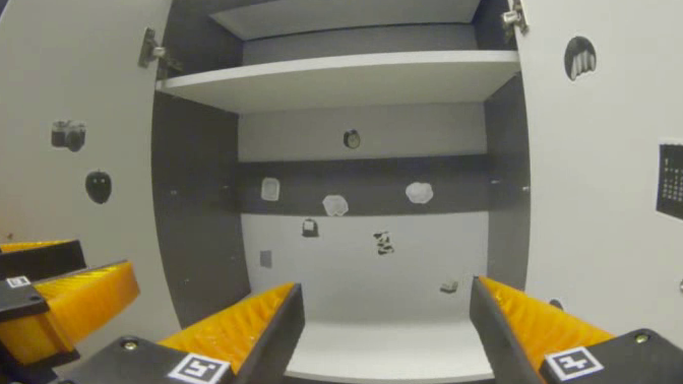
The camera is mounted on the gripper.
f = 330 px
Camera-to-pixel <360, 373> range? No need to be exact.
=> 42 cm
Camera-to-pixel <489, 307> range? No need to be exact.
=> 11 cm
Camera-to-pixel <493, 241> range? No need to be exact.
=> 57 cm
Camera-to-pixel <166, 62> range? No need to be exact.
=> 41 cm
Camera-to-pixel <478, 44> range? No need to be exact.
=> 53 cm
